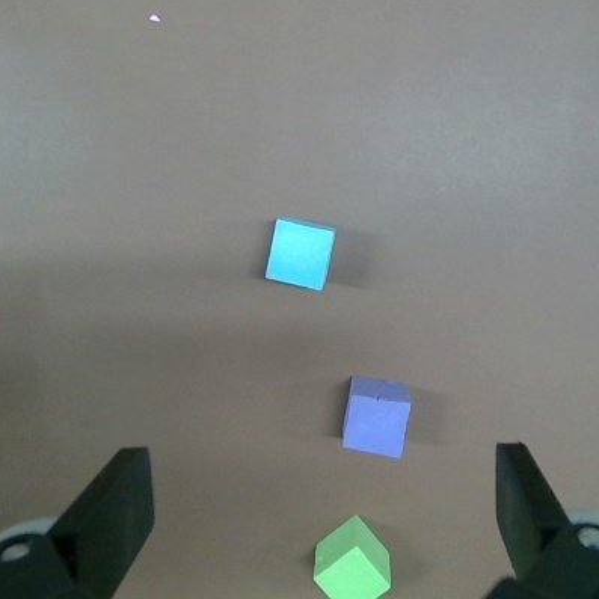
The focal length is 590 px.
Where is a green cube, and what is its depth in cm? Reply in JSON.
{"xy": [352, 562], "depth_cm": 61.0}
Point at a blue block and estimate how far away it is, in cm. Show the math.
Location: (379, 403)
Edge pixels: (371, 452), (383, 380)
Size in pixels = √((383 − 371)² + (452 − 380)²) = 73 px
Actual size ≈ 7.5 cm
Distance from the camera = focal length × actual size ÷ size in pixels = 590 × 7.5 ÷ 73 = 60.6 cm
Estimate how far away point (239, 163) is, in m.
0.63
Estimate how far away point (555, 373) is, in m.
0.65
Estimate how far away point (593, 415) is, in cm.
65.0
